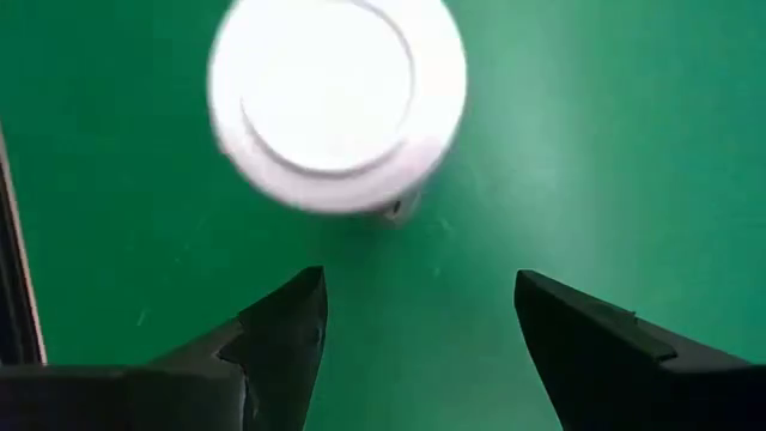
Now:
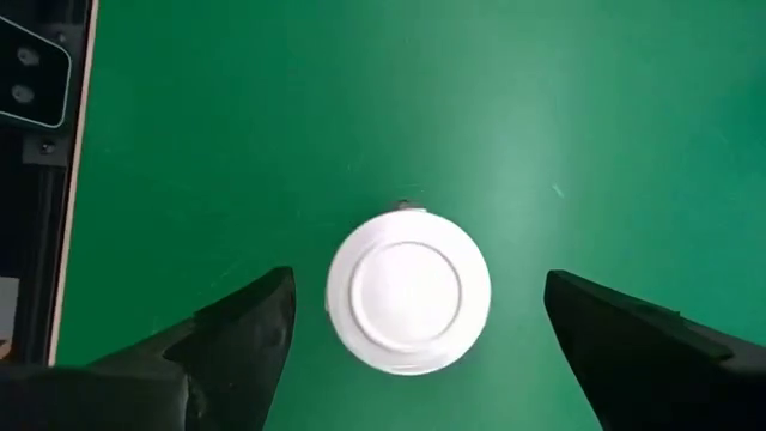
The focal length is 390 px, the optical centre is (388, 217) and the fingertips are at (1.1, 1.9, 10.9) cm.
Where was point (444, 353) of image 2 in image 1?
[411, 156]
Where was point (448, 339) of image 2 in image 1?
[408, 129]
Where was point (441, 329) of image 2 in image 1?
[397, 123]
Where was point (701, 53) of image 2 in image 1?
out of view
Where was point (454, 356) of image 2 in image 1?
[425, 157]
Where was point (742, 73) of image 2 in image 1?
out of view
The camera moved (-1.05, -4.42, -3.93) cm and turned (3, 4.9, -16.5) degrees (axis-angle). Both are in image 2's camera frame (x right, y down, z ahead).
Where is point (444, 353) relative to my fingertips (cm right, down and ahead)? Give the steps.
Same point in image 1: (411, 156)
Lens distortion: small
Without the rotation = (411, 156) rotated by (-3, -4.9, 16.5) degrees = (391, 181)
Shift in y = 181 − 353 = -172 px
Pixels from centre = 181 − 217 = -36 px
Depth = (focal length × move down − pixels from centre × move ahead) ÷ shift = (390 × (-4.42) − (-36) × (-3.93)) ÷ (-172) = (-1723.8 − 141.48) ÷ (-172) = -1865.28 ÷ (-172) = 10.8 cm
Right of the camera = (x − centre x) × depth ÷ focal length = (444 − 388) × 10.8 ÷ 390 = 1.6 cm
Down from the camera = (y − centre y) × depth ÷ focal length = (353 − 217) × 10.8 ÷ 390 = 3.8 cm
From the fingertips = (right, down, depth) − fingertips = (1.6, 3.8, 10.8) − (1.1, 1.9, 10.9) = (0.5, 1.9, -0.1) cm
Between the fingers? maybe
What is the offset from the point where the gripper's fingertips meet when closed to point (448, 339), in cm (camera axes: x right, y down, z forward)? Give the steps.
Same point in image 1: (408, 129)
Lens distortion: small
Without the rotation = (408, 129) rotated by (-3, -4.9, 16.5) degrees = (396, 155)
Shift in y = 155 − 339 = -184 px
Pixels from centre = 155 − 217 = -62 px
Depth = (focal length × move down − pixels from centre × move ahead) ÷ shift = (390 × (-4.42) − (-62) × (-3.93)) ÷ (-184) = (-1723.8 − 243.66) ÷ (-184) = -1967.46 ÷ (-184) = 10.7 cm
Right of the camera = (x − centre x) × depth ÷ focal length = (448 − 388) × 10.7 ÷ 390 = 1.6 cm
Down from the camera = (y − centre y) × depth ÷ focal length = (339 − 217) × 10.7 ÷ 390 = 3.3 cm
From the fingertips = (right, down, depth) − fingertips = (1.6, 3.3, 10.7) − (1.1, 1.9, 10.9) = (0.5, 1.4, -0.2) cm
Between the fingers? maybe
